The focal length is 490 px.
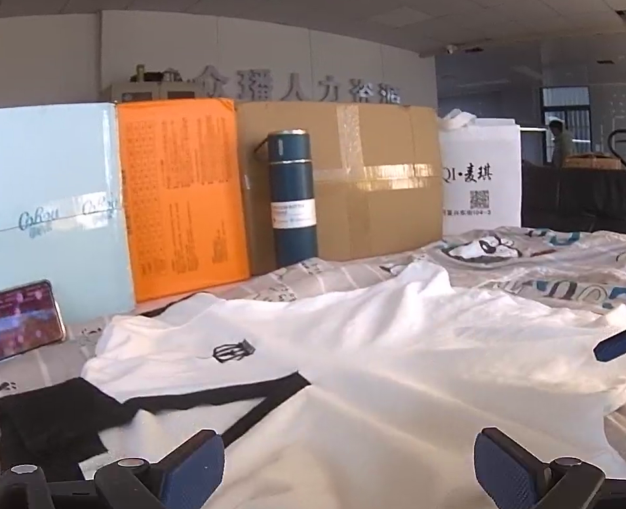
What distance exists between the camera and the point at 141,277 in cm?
66.8

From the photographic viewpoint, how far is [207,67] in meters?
4.372

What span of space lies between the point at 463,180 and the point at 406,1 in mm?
4048

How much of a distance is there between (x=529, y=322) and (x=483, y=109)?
21.446 feet

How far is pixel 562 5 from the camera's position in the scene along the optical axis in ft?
12.844

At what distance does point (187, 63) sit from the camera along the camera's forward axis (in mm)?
4239

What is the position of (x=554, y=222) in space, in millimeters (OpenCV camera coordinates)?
(1026, -159, 1922)

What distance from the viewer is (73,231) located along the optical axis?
0.539 metres

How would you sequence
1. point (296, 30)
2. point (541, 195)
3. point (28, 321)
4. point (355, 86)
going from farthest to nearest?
point (355, 86) → point (296, 30) → point (541, 195) → point (28, 321)

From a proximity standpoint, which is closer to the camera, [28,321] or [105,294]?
[28,321]

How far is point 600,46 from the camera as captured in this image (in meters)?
4.734

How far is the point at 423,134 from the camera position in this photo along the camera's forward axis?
904 mm

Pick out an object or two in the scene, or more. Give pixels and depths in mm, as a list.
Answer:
- black sofa [612,201]: 1703 mm
- teal flask [291,195]: 708 mm
- white T-shirt [350,352]: 354 mm
- orange box [183,195]: 694 mm
- cardboard box [370,175]: 859 mm

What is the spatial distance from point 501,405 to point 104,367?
0.904 feet

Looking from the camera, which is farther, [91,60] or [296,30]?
[296,30]

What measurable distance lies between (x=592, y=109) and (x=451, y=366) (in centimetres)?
630.6

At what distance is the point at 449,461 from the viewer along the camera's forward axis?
0.210 meters

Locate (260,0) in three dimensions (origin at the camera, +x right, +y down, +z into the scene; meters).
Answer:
(-0.516, -2.362, 4.104)
